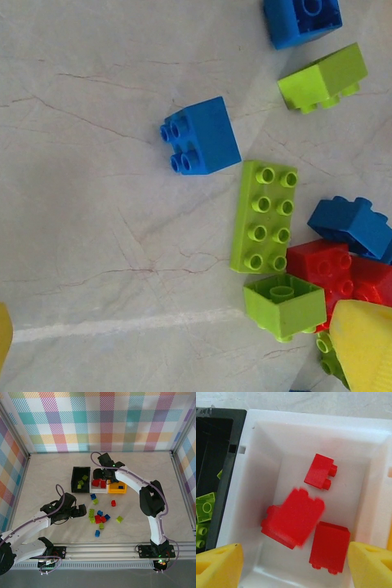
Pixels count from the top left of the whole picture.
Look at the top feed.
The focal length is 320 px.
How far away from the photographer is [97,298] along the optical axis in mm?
159

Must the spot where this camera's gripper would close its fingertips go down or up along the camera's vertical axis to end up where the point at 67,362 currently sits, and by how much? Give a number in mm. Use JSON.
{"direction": "down", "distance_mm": 48}

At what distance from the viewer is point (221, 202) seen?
0.607 feet

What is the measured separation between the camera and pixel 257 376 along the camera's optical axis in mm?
202

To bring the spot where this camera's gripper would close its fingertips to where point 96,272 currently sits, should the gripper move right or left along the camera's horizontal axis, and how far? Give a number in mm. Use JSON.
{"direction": "left", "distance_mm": 43}

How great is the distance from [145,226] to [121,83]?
0.074m

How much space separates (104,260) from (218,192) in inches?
2.87

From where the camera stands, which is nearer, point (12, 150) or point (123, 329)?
point (12, 150)

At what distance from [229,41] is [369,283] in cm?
16.1

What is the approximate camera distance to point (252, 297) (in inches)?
7.28

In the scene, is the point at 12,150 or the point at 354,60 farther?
the point at 354,60

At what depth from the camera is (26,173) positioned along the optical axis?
143 millimetres

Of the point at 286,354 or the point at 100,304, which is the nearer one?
the point at 100,304

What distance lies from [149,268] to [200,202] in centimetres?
4.6

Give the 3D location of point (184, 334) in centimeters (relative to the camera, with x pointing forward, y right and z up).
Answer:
(18.0, -0.6, -7.8)

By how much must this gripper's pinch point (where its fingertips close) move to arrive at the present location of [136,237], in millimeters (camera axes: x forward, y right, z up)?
(73, -24, 14)

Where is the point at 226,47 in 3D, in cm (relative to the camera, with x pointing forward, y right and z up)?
(18.1, 1.7, 8.3)

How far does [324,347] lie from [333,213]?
0.088 meters

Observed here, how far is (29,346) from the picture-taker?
14.7cm

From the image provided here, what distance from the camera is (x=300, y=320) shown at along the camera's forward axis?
6.75 inches

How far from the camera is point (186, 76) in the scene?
6.78 inches

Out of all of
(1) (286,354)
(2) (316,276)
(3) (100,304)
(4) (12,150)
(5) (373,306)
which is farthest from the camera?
(1) (286,354)

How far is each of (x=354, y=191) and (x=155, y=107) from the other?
148mm

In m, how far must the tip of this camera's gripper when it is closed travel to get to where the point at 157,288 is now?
0.082

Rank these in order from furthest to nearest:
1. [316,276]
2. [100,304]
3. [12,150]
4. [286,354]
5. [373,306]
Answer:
1. [286,354]
2. [316,276]
3. [100,304]
4. [12,150]
5. [373,306]

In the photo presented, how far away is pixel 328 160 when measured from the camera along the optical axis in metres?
0.215

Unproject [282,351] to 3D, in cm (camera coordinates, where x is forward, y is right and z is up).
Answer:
(20.8, 5.5, -9.9)
